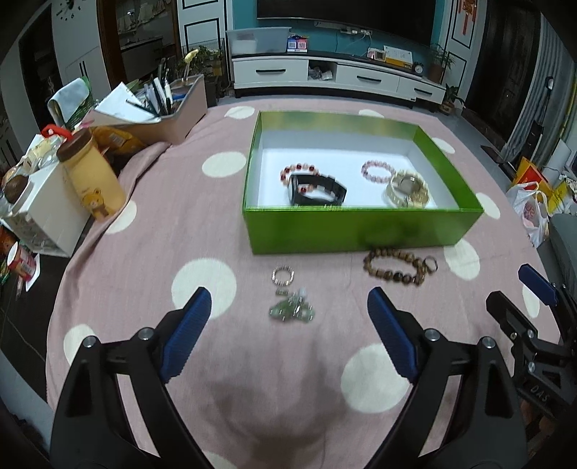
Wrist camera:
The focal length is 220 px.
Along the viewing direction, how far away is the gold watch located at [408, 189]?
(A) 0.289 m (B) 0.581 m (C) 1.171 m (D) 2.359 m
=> (A)
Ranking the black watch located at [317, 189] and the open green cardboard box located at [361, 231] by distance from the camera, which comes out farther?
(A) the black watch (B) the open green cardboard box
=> (A)
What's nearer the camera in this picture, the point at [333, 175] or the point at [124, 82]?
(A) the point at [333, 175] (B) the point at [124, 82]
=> (A)
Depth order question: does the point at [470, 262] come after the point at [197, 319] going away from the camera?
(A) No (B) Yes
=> (B)
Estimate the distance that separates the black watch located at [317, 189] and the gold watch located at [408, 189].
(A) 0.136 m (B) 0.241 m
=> (A)
